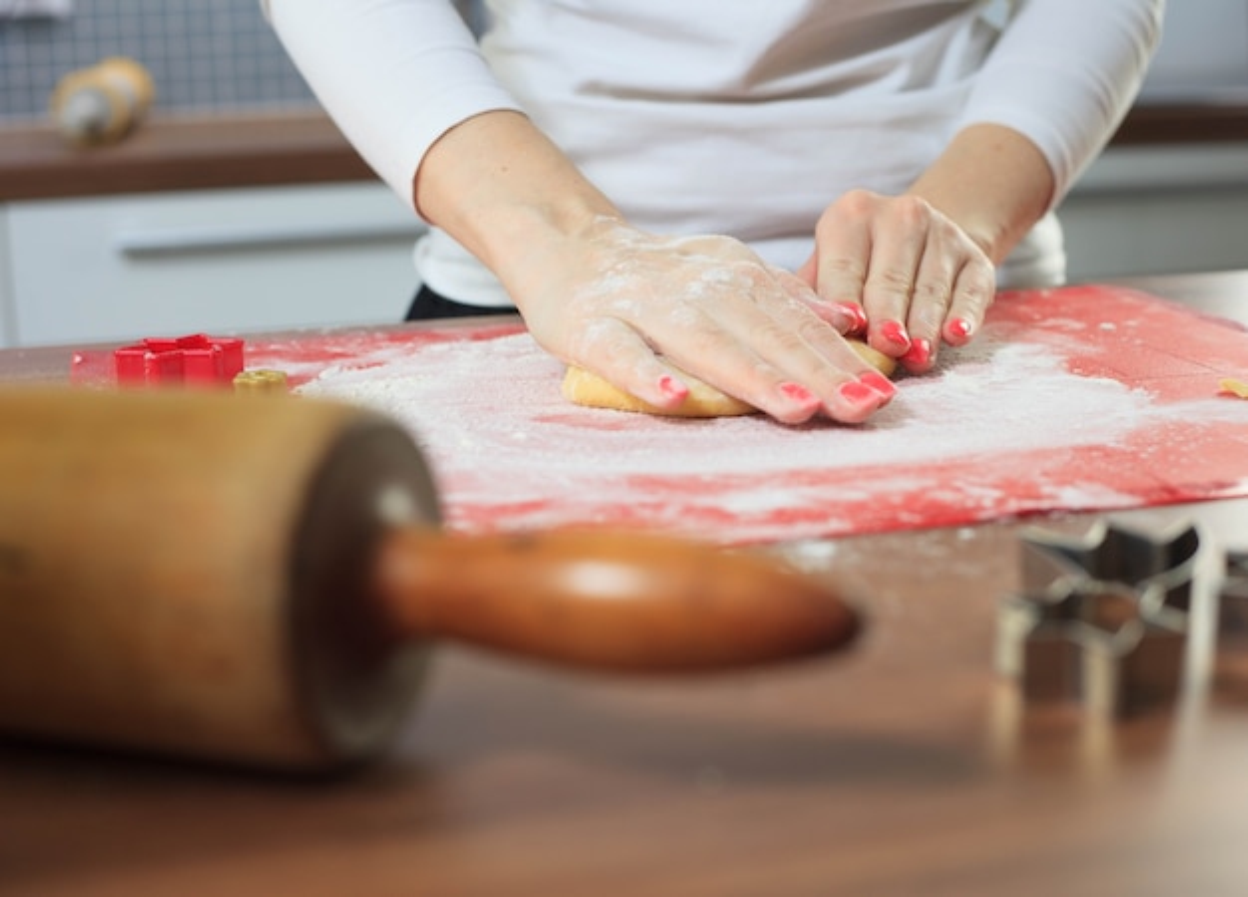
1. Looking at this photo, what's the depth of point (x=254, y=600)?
roughly 0.823 meters
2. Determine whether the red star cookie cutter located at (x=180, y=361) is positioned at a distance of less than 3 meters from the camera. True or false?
true
